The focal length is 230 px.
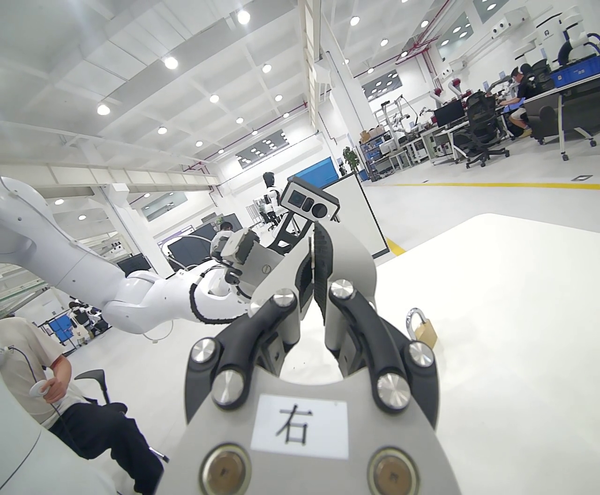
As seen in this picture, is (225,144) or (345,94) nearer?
(345,94)

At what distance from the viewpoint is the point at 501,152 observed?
3444 mm

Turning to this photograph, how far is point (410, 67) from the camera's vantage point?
6.206m

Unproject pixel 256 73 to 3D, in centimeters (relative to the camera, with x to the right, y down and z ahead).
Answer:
(-103.6, -350.2, 468.5)

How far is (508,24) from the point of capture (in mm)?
4221

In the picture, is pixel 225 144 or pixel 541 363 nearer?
pixel 541 363

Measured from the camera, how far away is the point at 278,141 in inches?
258.26

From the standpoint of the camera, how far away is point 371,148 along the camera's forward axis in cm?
609.6

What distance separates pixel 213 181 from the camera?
260.33 inches

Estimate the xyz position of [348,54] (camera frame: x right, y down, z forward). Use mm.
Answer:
(1119, -4591, 5473)

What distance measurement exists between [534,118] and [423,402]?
463.7 cm

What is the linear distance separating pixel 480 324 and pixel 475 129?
15.077 feet

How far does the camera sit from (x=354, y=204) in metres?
2.264

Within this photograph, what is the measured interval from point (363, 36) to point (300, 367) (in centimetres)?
699.2

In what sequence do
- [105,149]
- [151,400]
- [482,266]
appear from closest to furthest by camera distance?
[482,266] → [151,400] → [105,149]

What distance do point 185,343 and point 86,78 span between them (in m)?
4.019

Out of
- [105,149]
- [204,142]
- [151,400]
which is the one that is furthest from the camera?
[204,142]

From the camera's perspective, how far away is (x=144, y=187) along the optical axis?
17.911 ft

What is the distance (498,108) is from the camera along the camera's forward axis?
3892mm

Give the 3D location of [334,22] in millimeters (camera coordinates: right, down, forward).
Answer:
(616, -4341, 4311)

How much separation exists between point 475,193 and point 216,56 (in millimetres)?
4660

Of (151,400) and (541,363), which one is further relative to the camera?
(151,400)

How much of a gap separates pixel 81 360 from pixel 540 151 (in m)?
8.144
